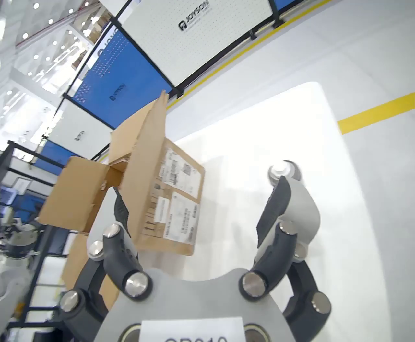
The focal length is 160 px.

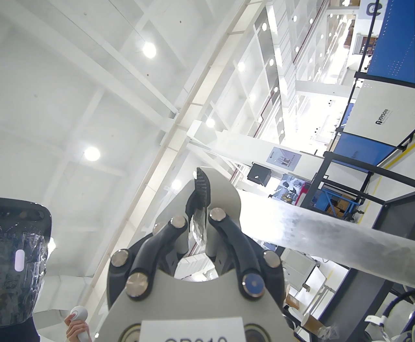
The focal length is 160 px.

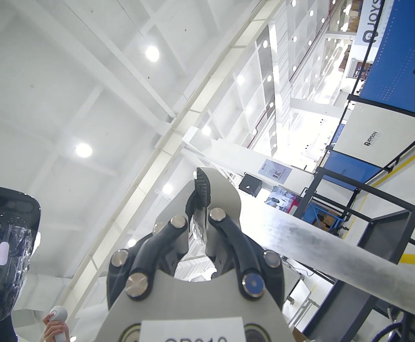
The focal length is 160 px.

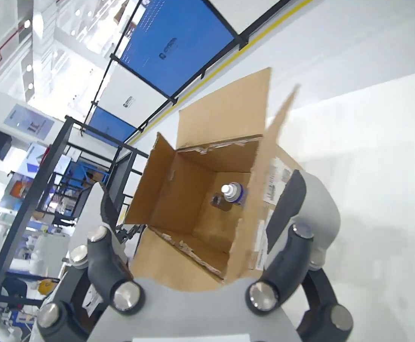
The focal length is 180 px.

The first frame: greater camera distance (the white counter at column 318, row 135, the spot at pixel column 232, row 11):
the spot at pixel column 232, row 11
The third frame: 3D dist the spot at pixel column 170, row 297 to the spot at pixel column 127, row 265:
2.4 centimetres
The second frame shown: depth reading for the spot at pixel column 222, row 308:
5.3 centimetres
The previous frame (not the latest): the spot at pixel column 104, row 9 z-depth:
211.4 centimetres
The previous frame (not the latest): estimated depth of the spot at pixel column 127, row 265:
6.7 centimetres
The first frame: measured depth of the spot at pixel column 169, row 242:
31.3 centimetres
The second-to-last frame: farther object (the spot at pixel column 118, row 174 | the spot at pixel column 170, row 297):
the spot at pixel column 118, row 174
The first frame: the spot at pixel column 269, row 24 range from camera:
171.1 centimetres
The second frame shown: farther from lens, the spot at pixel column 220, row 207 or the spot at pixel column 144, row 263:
the spot at pixel column 220, row 207
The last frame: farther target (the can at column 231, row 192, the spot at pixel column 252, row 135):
the can at column 231, row 192
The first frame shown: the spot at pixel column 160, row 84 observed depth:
225.6 centimetres
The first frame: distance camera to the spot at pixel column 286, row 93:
39.4 centimetres
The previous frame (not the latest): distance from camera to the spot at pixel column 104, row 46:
237.1 centimetres
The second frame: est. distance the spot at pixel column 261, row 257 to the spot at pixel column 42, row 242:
40.0 centimetres
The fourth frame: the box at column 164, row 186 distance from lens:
51.5 centimetres
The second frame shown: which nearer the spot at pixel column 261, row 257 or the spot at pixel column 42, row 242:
the spot at pixel column 261, row 257
